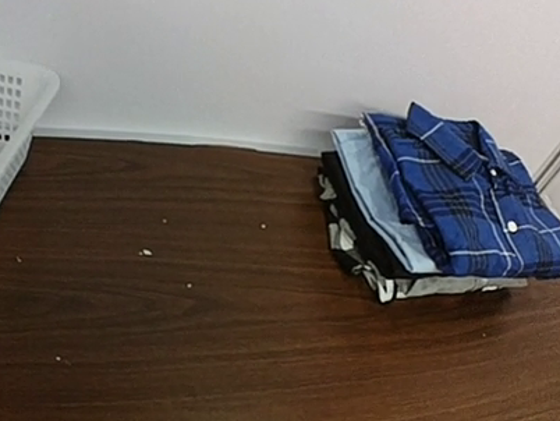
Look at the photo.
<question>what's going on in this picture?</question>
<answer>a stack of folded clothes with a blue plaid shirt on top sits on a dark wood surface against a white wall, with part of a white plastic basket at the left edge.</answer>
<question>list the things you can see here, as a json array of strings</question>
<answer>["blue plaid shirt", "stack of folded clothes", "white plastic basket", "dark wood surface", "white wall"]</answer>
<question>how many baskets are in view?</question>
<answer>just one</answer>
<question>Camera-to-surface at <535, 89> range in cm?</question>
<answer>69.9 centimetres from the camera.</answer>
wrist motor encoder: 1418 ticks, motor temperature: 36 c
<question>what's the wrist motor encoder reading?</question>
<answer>1418 ticks</answer>
